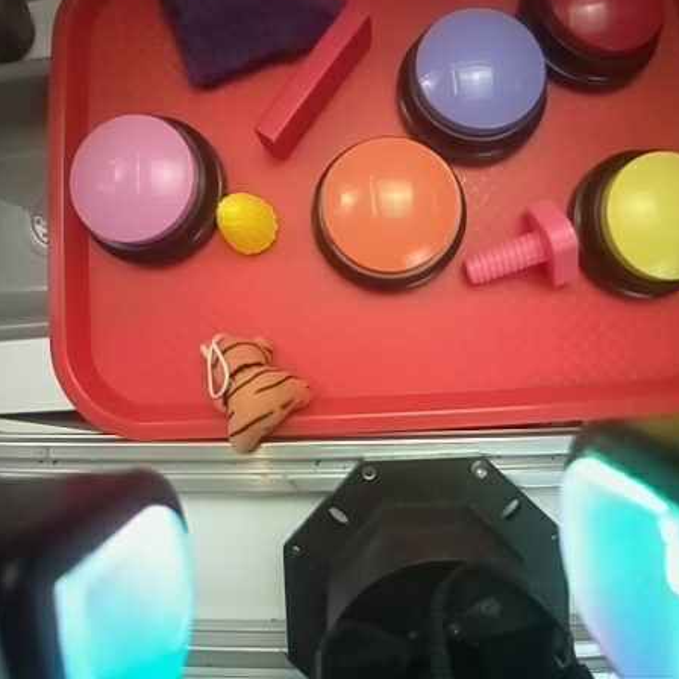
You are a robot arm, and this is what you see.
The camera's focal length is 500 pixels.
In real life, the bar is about 9.2 cm long.
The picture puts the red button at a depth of 26.3 cm.
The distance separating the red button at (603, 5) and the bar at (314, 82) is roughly 16.5 cm.
